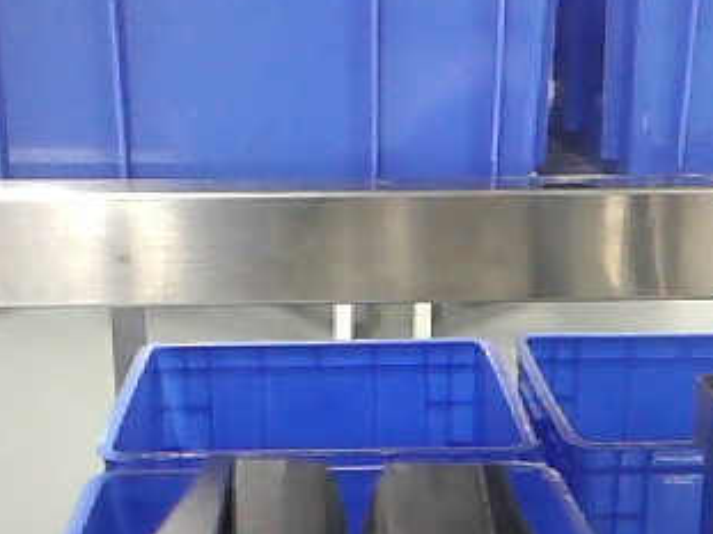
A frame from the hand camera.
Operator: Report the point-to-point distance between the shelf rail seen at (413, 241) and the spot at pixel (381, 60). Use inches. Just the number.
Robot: 4.0
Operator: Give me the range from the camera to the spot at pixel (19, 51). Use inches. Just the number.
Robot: 23.5
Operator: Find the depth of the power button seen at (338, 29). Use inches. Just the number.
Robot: not in this picture
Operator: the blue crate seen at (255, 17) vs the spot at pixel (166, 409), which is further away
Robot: spot at pixel (166, 409)
